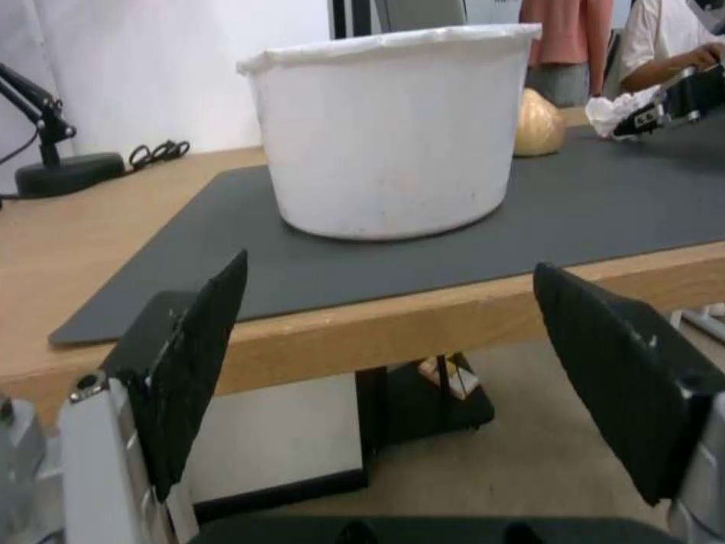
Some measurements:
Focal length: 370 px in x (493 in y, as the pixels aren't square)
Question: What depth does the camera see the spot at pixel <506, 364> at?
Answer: I'd say 145.7 centimetres.

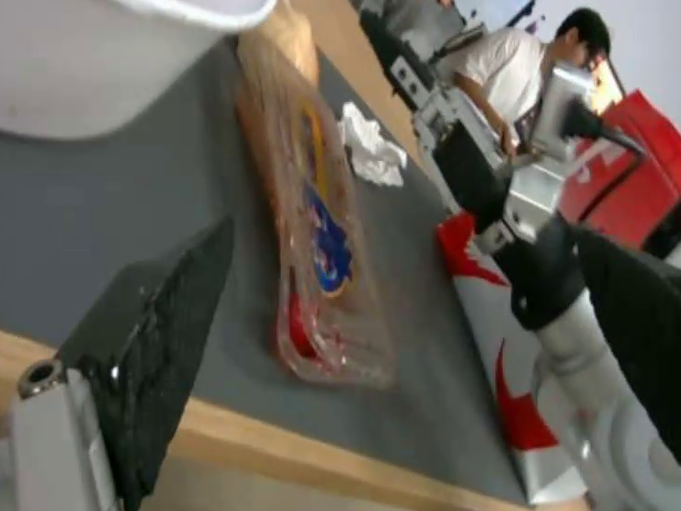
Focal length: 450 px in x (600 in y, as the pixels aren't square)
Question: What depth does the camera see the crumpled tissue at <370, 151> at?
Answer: I'd say 45.2 centimetres.

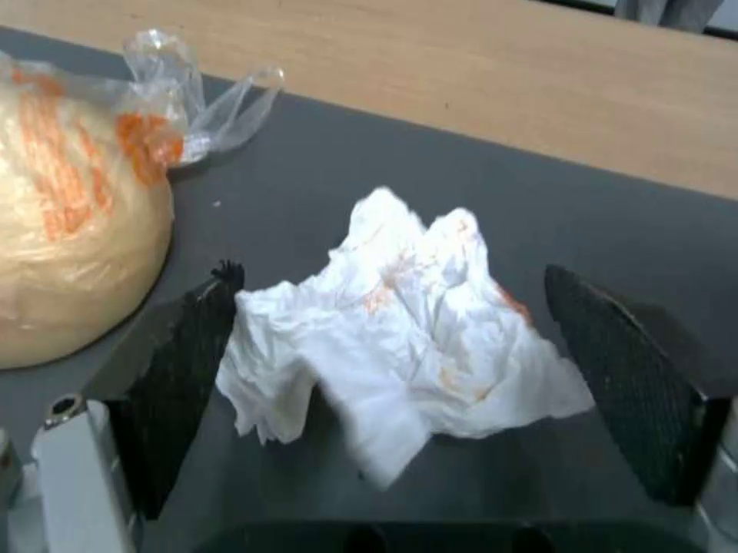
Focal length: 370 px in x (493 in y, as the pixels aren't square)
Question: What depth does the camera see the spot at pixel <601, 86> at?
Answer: I'd say 30.6 centimetres.

